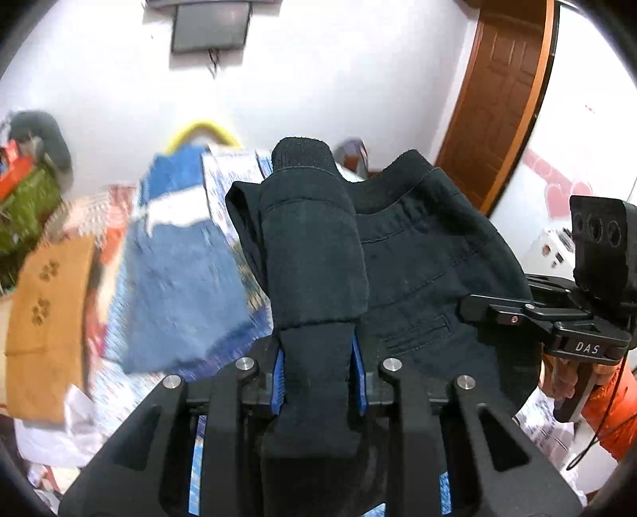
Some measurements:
> distance the spot at [338, 301] and the spot at [312, 457]
[millimetres] A rough figure will do. Tell me briefly.
~71mm
> Checking: how far is the spot at [294, 90] from my camera right now, in millimetres? A rough figure will do. Tell me briefly.
1248mm.
> Please tell me the depth of the spot at [239, 119] as seen from the camera. [millimetres] A rough figure will do. Tell me briefly.
Maybe 1241mm.
> Which lies at a shorter distance from the camera: the spot at [191, 255] or the spot at [338, 301]? Answer in a sentence.
It's the spot at [338, 301].
> How much distance separates the camera from the spot at [220, 159], in millimetres? A rough figure will do. Tell me briefly.
Roughly 634mm.
> What's the spatial distance between the spot at [191, 255] and the spot at [416, 112], in millimetres? A rough figure will do. Tell me briefly.
About 2095mm.
